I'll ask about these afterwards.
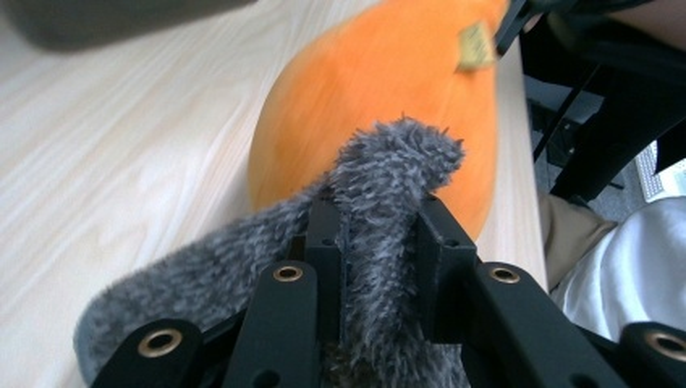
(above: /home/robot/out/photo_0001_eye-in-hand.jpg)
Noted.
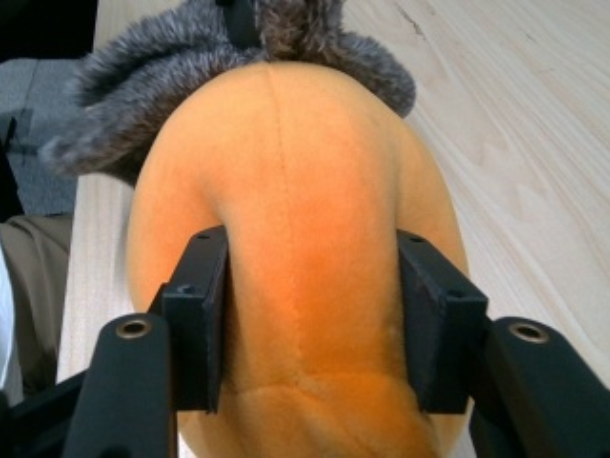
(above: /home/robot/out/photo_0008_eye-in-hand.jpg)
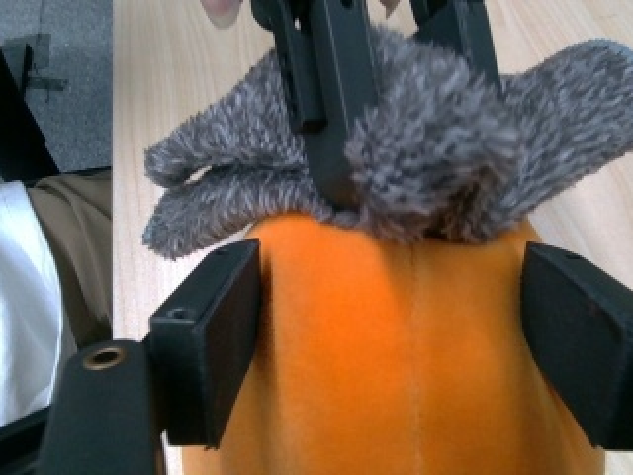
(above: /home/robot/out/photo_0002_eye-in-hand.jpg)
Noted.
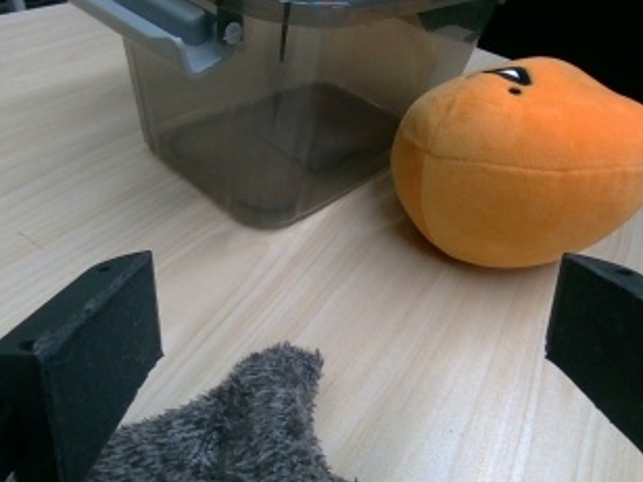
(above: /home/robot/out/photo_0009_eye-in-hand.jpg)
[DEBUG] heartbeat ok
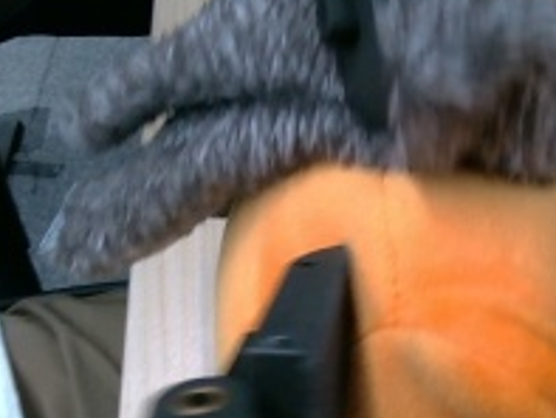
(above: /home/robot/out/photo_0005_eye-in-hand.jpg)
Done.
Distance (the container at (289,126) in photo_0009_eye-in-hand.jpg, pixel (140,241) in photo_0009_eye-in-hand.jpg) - 3.9in
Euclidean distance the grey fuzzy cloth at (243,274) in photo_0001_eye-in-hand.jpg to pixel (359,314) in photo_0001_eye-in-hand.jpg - 1.3in
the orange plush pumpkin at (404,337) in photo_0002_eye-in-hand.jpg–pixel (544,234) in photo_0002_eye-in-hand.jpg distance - 6.0in
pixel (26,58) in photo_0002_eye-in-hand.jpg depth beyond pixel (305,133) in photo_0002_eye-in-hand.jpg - 45.4in
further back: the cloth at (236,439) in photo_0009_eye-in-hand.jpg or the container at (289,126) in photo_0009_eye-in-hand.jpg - the container
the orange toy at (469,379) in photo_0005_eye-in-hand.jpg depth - 3.0in
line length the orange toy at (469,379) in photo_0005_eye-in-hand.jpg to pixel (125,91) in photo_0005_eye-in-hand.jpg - 3.6in
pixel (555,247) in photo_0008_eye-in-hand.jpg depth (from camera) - 8.8in
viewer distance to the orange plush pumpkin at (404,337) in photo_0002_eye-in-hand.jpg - 3.7in
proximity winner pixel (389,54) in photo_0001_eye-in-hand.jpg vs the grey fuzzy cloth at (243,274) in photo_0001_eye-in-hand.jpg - the grey fuzzy cloth at (243,274) in photo_0001_eye-in-hand.jpg
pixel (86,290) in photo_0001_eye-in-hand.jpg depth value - 6.5in
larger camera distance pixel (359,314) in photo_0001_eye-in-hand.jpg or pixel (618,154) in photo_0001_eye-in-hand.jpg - pixel (618,154) in photo_0001_eye-in-hand.jpg
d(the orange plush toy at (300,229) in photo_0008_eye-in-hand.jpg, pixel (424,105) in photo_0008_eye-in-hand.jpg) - 9.3in
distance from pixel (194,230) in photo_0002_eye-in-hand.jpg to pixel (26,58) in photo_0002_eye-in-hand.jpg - 57.0in
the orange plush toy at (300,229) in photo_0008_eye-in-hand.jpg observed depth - 3.3in
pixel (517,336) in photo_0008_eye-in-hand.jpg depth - 2.7in
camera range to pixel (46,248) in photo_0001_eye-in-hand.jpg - 6.8in
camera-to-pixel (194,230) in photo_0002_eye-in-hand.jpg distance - 4.8in
